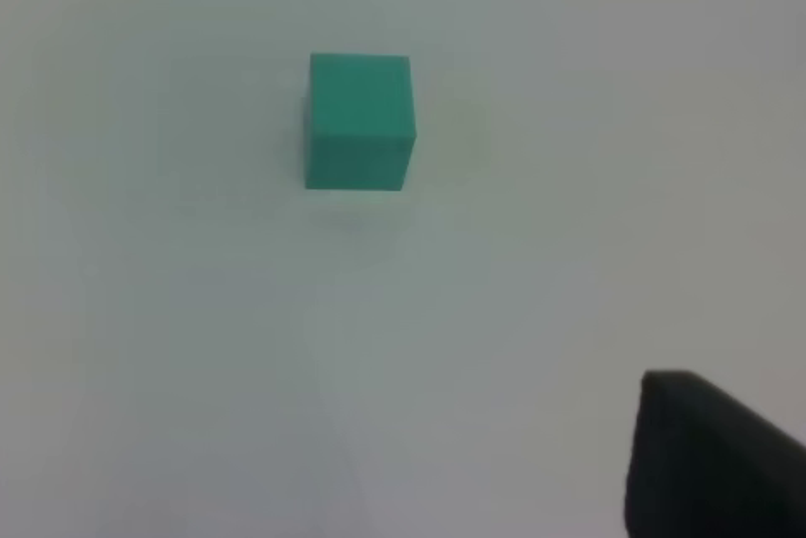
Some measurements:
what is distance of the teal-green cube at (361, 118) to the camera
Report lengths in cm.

Looking through the camera, the teal-green cube at (361, 118) is about 37.6 centimeters away.

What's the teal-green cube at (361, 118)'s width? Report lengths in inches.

The breadth of the teal-green cube at (361, 118) is about 1.6 inches.

